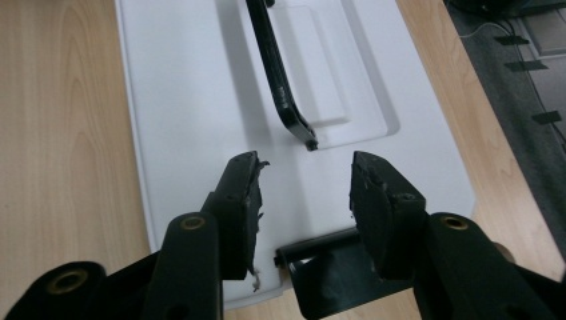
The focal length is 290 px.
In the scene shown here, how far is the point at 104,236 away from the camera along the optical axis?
256 millimetres

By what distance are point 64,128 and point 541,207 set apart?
1384 mm

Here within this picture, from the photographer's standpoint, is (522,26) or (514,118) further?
(522,26)

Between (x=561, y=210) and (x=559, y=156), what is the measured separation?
0.214 m

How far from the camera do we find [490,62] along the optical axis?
1.190 meters

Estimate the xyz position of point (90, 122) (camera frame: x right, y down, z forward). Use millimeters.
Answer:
(-188, -37, 282)

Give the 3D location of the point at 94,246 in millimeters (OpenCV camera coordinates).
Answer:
(-165, 76, 253)

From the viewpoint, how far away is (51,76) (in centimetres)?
28.8

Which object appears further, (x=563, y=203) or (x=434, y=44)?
(x=563, y=203)

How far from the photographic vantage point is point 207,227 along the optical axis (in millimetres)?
68

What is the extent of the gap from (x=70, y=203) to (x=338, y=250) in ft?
0.823

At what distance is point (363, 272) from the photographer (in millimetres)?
131

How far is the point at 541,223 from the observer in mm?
330

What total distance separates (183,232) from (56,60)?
0.330 meters

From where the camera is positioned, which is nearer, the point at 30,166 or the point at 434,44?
the point at 30,166

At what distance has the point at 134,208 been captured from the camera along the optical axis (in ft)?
0.876

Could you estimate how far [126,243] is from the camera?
258 mm

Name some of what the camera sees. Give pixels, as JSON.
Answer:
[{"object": "lid", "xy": [180, 100]}, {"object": "handle", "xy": [280, 86]}]
